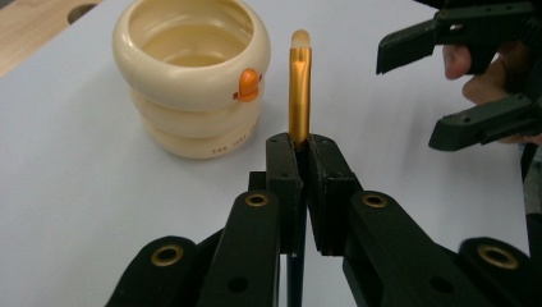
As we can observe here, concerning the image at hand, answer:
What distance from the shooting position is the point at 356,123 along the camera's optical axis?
0.280 meters

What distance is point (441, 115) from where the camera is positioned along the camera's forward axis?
0.986ft

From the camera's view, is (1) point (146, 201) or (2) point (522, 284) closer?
(2) point (522, 284)

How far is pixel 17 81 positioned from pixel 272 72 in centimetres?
23.9

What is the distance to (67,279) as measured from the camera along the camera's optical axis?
0.183 meters

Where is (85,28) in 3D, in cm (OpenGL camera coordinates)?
(-19.7, 13.2, -29.2)

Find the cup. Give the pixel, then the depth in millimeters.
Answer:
(192, 77), 153 millimeters

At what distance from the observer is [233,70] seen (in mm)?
161

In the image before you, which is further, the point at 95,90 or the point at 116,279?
the point at 95,90

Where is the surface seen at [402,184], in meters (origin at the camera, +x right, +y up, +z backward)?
(0.122, -0.029, -0.253)

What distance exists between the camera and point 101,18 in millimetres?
302

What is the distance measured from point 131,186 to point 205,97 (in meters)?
0.109

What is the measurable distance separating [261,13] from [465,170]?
28.8 cm

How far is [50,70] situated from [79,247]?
0.175m

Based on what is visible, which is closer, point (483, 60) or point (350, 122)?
point (483, 60)

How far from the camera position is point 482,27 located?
169mm

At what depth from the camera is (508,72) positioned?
7.62 inches

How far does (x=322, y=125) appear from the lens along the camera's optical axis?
0.894 feet
